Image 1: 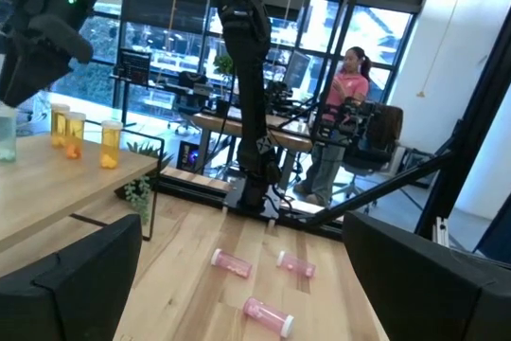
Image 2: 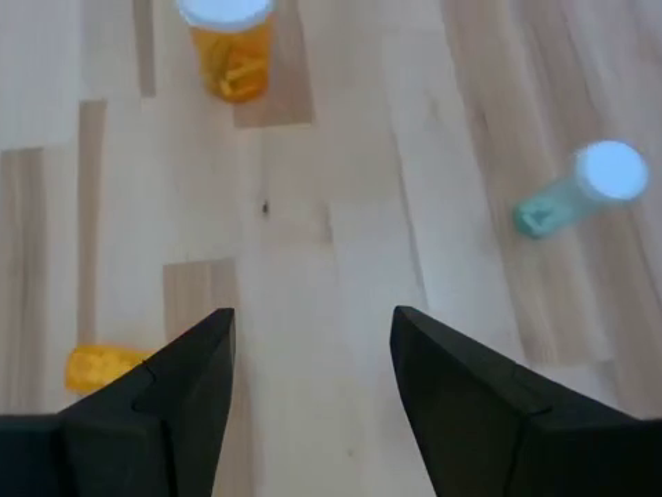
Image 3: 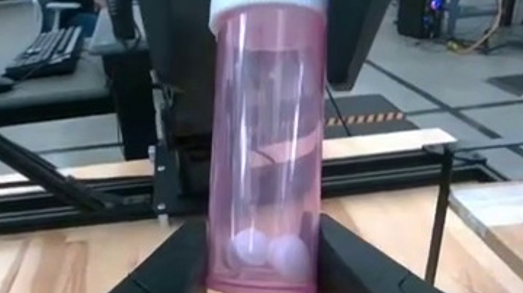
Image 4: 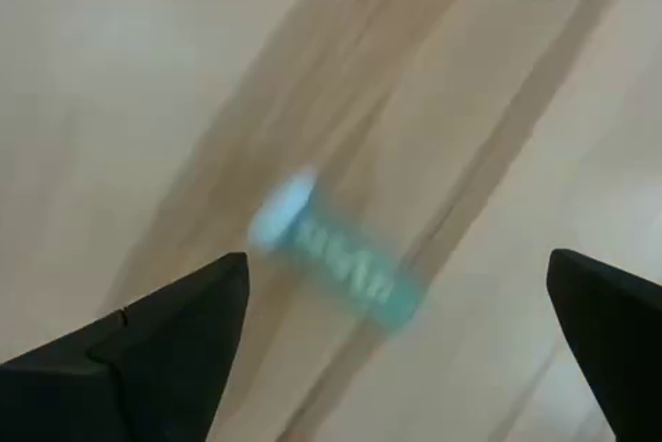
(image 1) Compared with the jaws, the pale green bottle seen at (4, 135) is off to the left.
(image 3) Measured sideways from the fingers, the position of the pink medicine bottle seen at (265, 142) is 0.1 centimetres to the right.
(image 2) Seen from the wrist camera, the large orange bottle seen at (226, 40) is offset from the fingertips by 3.3 centimetres to the left.
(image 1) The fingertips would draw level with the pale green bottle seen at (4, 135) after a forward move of 25.0 centimetres.
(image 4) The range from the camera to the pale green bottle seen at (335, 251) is 17.3 centimetres.
